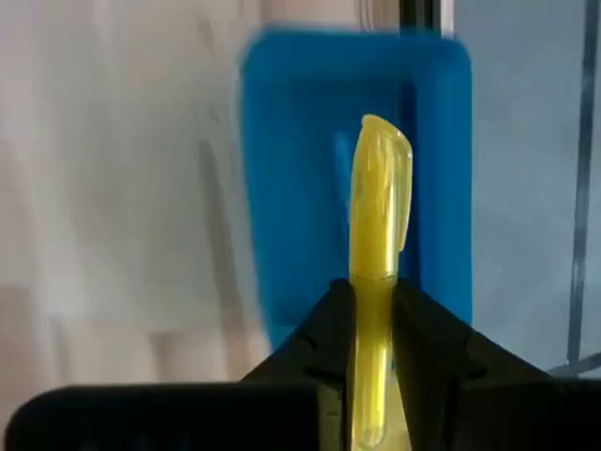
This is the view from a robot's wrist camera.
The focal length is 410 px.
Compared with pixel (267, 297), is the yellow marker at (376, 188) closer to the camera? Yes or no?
yes

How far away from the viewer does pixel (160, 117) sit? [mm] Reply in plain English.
Pixel (160, 117) has a depth from the camera of 236 mm.

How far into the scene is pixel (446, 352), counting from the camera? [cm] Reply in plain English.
From the viewpoint of this photo, pixel (446, 352) is 6.5 cm away.

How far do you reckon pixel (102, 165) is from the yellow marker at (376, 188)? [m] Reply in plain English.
A string stretched from pixel (102, 165) to the yellow marker at (376, 188) would measure 0.193 m.

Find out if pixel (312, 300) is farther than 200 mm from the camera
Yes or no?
yes

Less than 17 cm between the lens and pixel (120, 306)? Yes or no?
no

